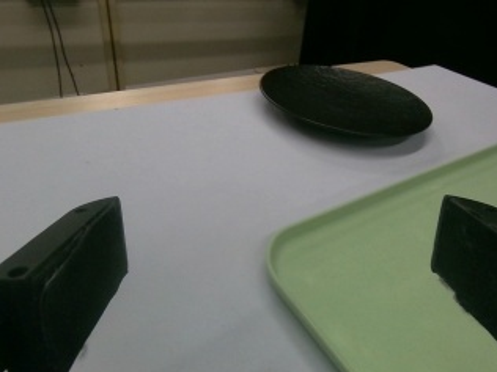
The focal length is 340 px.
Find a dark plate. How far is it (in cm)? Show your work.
Pixel: (342, 99)
Edges: (260, 82), (432, 120)
Span in the image = √((432 − 260)² + (120 − 82)²) = 176 px
Actual span ≈ 20.7 cm
Distance from the camera = focal length × actual span ÷ span in the image = 340 × 20.7 ÷ 176 = 40.0 cm
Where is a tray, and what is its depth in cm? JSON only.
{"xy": [376, 308], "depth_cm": 20.1}
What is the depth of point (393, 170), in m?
0.334
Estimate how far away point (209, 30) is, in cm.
161.1
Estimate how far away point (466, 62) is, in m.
1.143
